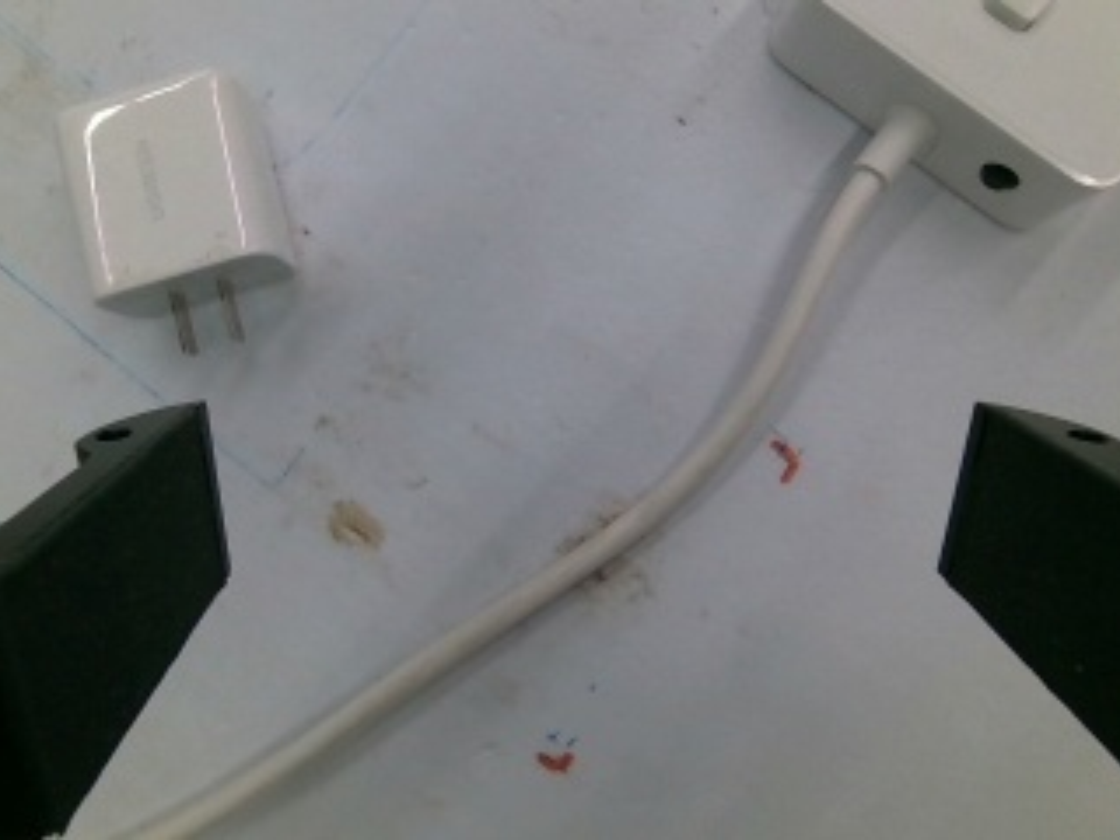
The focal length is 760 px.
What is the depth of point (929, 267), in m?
0.20
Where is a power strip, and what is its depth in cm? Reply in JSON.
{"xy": [1051, 82], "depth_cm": 16.8}
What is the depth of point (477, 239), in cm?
20.2
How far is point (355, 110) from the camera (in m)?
0.21
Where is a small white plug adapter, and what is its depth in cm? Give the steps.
Pixel: (183, 218)
Opposite edges: (84, 242), (276, 189)
Size in pixels = sqrt((276 - 84)^2 + (242 - 189)^2) = 199 px
Actual size: about 4.6 cm
Depth = focal length * actual size / size in pixels = 760 * 4.6 / 199 = 17.6 cm
